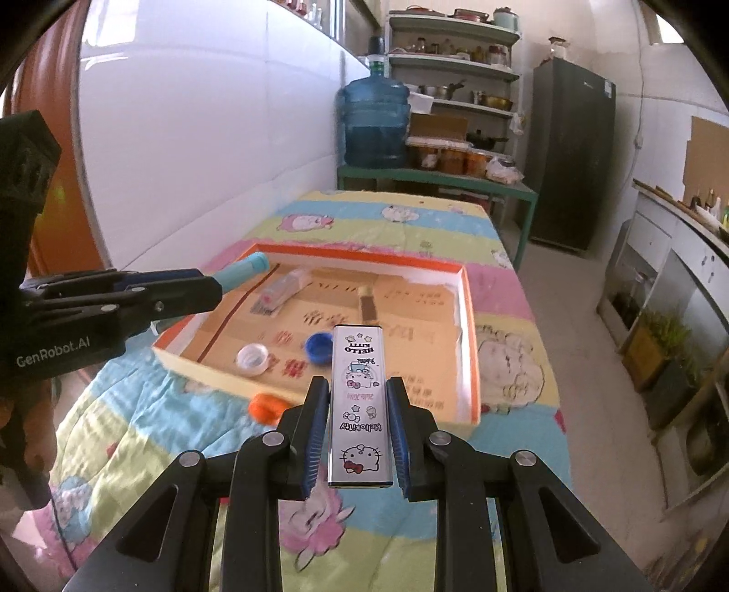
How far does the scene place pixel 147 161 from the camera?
0.255 metres

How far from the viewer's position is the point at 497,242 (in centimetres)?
48.8

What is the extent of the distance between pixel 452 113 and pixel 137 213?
2.243 m

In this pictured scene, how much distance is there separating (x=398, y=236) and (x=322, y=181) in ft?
1.806

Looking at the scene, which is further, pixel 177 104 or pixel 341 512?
pixel 177 104

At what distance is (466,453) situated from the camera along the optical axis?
0.069 m

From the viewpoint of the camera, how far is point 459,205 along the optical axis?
0.669m

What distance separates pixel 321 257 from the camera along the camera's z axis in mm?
381

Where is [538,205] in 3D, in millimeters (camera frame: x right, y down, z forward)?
(1276, -758, 1603)

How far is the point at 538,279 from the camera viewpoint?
1380 mm

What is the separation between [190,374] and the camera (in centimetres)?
22.6

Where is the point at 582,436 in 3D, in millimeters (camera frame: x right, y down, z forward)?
(740, 411, 642)

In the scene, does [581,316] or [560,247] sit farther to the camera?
[560,247]

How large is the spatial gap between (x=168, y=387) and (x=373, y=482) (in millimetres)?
229

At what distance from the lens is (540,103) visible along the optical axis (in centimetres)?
123.1

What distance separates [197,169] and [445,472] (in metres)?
0.487

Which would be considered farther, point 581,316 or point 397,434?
point 581,316

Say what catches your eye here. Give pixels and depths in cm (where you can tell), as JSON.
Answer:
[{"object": "soft patterned bedspread", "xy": [401, 214], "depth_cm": 58.2}, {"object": "white cap", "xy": [252, 359], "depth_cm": 25.2}, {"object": "white cartoon-printed lighter", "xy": [360, 405], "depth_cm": 11.3}, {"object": "blue cap", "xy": [320, 347], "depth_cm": 26.1}, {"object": "orange cap", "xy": [267, 406], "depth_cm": 19.4}, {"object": "clear lighter", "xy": [278, 294]}]
